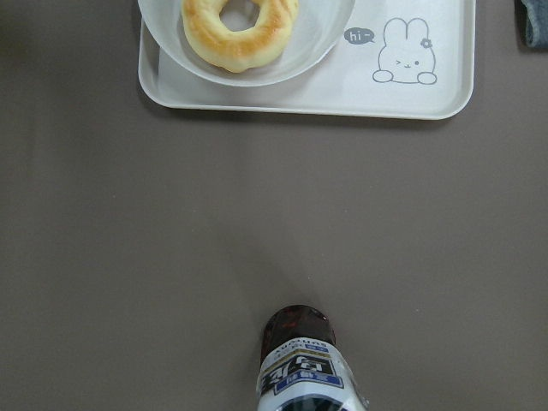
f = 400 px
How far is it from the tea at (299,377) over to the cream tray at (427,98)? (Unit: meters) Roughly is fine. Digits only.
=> 0.28
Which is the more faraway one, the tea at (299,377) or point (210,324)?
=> point (210,324)
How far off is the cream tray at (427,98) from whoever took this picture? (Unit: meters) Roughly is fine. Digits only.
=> 0.37
